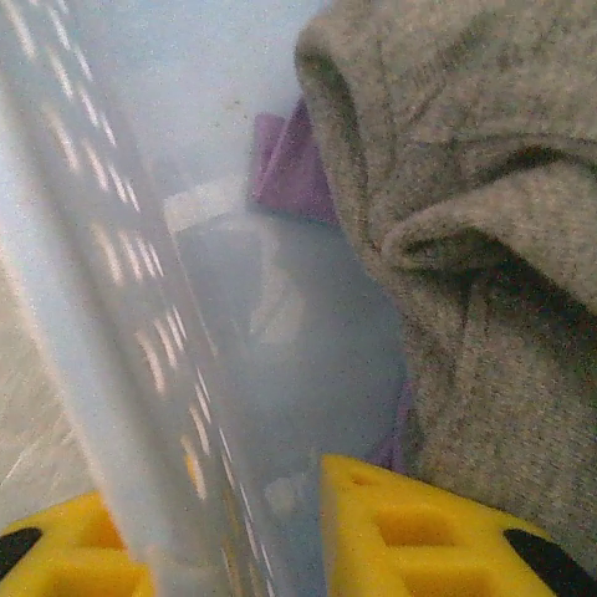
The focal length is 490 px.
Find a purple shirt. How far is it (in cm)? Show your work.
Position in the image: (286, 168)
Endpoints: (266, 113), (295, 217)
Size in the image = √((295 − 266)² + (217 − 113)²) = 108 px
Real size ≈ 2.9 cm
Depth = focal length × real size / size in the image = 490 × 2.9 / 108 = 13.2 cm
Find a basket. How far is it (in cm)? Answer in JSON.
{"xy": [93, 311], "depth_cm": 5.5}
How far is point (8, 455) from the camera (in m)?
0.127
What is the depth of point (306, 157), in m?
0.127
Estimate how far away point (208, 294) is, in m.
0.138
